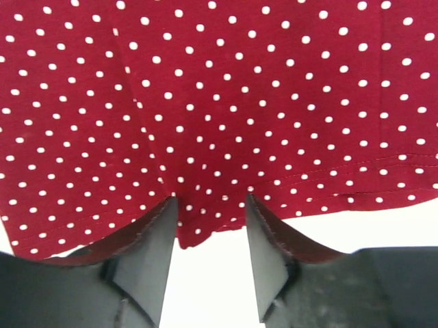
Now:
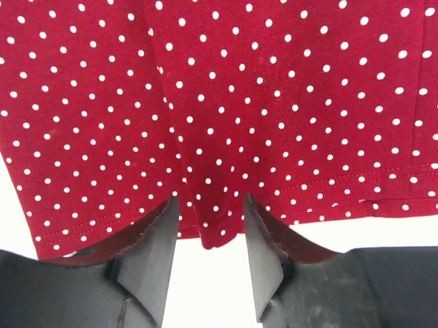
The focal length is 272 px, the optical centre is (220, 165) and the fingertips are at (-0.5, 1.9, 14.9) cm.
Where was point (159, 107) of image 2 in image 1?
[130, 108]
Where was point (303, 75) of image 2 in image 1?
[269, 70]
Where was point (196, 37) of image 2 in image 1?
[160, 36]
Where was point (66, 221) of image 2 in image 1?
[43, 224]
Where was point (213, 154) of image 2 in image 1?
[184, 152]
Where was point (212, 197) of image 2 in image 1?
[185, 195]
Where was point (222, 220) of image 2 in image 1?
[196, 218]
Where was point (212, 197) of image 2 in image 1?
[186, 196]
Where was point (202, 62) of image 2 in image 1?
[168, 60]
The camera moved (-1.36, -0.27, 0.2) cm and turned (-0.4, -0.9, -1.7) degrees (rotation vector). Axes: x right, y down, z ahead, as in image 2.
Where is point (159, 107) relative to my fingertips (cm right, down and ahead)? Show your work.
In image 1: (130, 108)
Lens distortion: small
Without the rotation = (130, 108) rotated by (0.4, 0.9, 1.7) degrees = (136, 104)
Disparity in x = 136 - 159 = -23 px
Pixels from centre = 136 - 220 = -84 px
Depth = (focal length * move right - pixels from centre * move ahead) / disparity = (272 * (-1.36) - (-84) * 0.2) / (-23) = (-369.92 - (-16.8)) / (-23) = -353.12 / (-23) = 15.4 cm
Right of the camera = (x - centre x) * depth / focal length = (159 - 220) * 15.4 / 272 = -3.5 cm
Down from the camera = (y - centre y) * depth / focal length = (107 - 165) * 15.4 / 272 = -3.3 cm
From the fingertips = (right, down, depth) - fingertips = (-3.5, -3.3, 15.4) - (-0.5, 1.9, 14.9) = (-3.0, -5.2, 0.5) cm
Between the fingers? no
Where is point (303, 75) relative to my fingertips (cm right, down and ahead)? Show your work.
In image 1: (269, 70)
Lens distortion: small
Without the rotation = (269, 70) rotated by (0.4, 0.9, 1.7) degrees = (276, 69)
Disparity in x = 276 - 303 = -27 px
Pixels from centre = 276 - 220 = 56 px
Depth = (focal length * move right - pixels from centre * move ahead) / disparity = (272 * (-1.36) - 56 * 0.2) / (-27) = (-369.92 - 11.2) / (-27) = -381.12 / (-27) = 14.1 cm
Right of the camera = (x - centre x) * depth / focal length = (303 - 220) * 14.1 / 272 = 4.3 cm
Down from the camera = (y - centre y) * depth / focal length = (75 - 165) * 14.1 / 272 = -4.7 cm
From the fingertips = (right, down, depth) - fingertips = (4.3, -4.7, 14.1) - (-0.5, 1.9, 14.9) = (4.8, -6.6, -0.8) cm
Between the fingers? no
